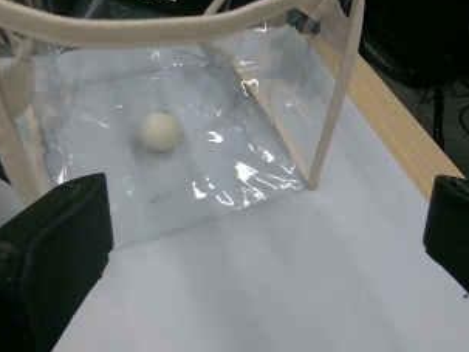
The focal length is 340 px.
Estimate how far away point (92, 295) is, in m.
0.262
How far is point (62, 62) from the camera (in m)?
0.395
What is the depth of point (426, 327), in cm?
28.7
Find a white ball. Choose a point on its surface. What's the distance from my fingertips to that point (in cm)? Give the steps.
Where the fingertips would meet: pixel (265, 185), depth ~ 11.2 cm
White ball: pixel (161, 127), depth ~ 32.6 cm
Forward = object depth - fingertip depth = 32.6 - 11.2 = 21.4 cm
Right of the fingertips ~ -8.4 cm
Down from the fingertips ~ -4.3 cm
Total distance = sqrt(forward**2 + right**2 + down**2) = sqrt(21.4**2 + (-8.4)**2 + (-4.3)**2) = 23.4 cm
